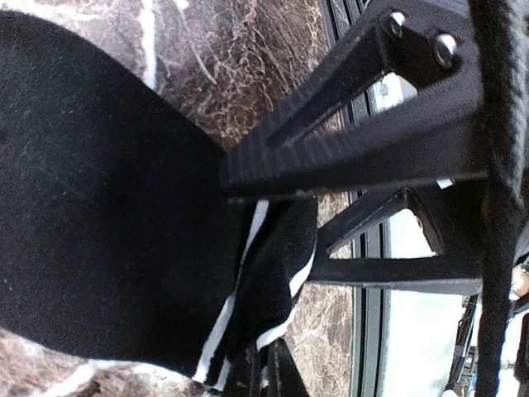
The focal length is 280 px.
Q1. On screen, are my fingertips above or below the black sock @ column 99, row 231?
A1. below

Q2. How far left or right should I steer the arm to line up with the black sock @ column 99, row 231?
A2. 0.045 metres left

